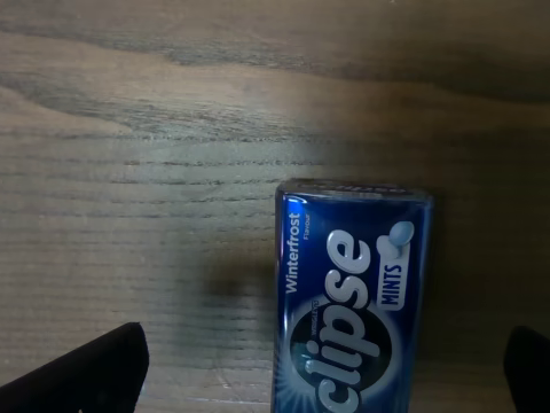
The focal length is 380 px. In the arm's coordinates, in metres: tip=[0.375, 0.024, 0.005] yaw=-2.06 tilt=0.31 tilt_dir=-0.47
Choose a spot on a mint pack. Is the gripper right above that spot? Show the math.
Mint pack: at (353, 310)
Where the gripper would land: (331, 325)
Error right in the image ≈ 0.005 m
Error up in the image ≈ 0.005 m
Image right, in the arm's axes = (cos(yaw), sin(yaw)) = (cos(-2.06), sin(-2.06)) = (-0.470, -0.883)
Image up, in the arm's axes = (-sin(yaw), cos(yaw)) = (0.883, -0.470)
Move = error right × image right + error up × image up = 0.005 × (-0.470, -0.883) + 0.005 × (0.883, -0.470) = (0.002, -0.007) m
New position = tip + move = (0.375, 0.024) + (0.002, -0.007) = (0.377, 0.017) m
Length of the move = √(0.002² + (-0.007)²) = 0.007 m
Lined up (within 0.02 m)? 0.007 < 0.02, so yes
